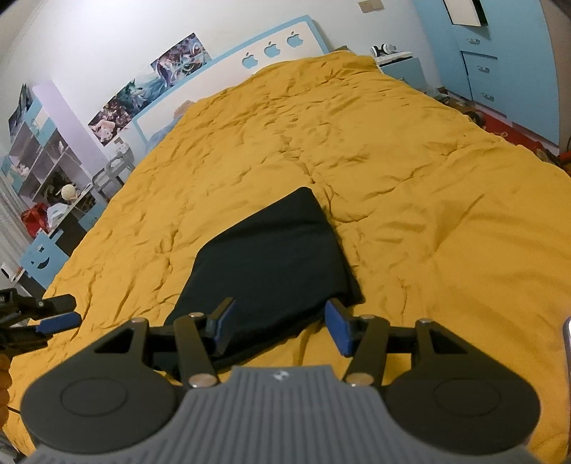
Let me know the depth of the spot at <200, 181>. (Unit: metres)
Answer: About 0.782 metres from the camera.
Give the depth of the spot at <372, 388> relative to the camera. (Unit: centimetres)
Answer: 5.3 centimetres, roughly.
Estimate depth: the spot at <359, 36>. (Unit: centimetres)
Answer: 137.5 centimetres or so.
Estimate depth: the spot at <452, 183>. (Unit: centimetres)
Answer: Its depth is about 25.5 centimetres.
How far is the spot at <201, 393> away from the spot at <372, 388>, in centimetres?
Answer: Best guess: 3.9 centimetres.
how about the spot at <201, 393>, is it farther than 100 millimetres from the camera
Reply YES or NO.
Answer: NO
